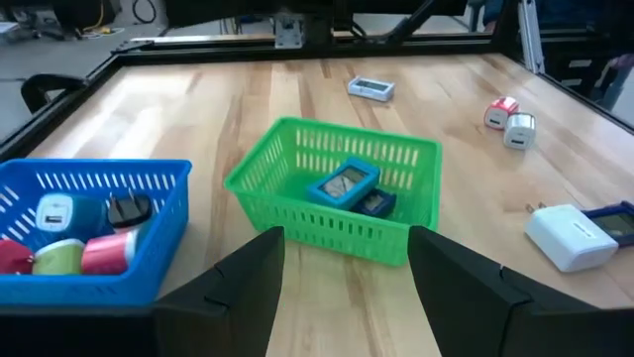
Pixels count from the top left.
From the camera, how far is the point at (424, 290), in m? Leave out the unit.
0.09
What's the length of the vector from the point at (302, 121) to the point at (424, 290), in m? Leave out the unit.
0.23
how far apart the point at (491, 54) and the point at (466, 85)
In m, please. Leave out the unit.
0.18
